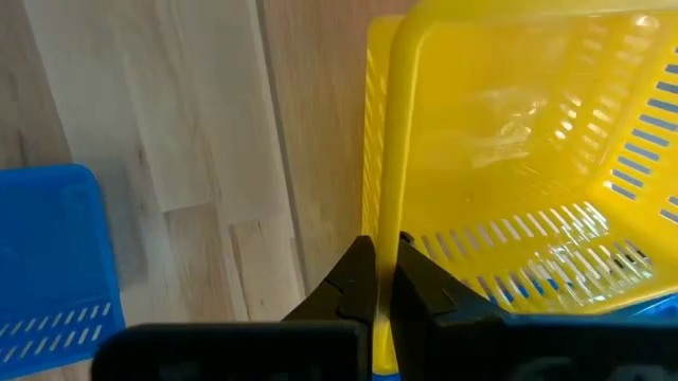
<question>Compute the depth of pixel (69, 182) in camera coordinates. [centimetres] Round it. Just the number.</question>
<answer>23</answer>
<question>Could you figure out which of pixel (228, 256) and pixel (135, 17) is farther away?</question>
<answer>pixel (228, 256)</answer>
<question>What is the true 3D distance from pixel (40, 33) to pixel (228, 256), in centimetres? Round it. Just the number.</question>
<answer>19</answer>
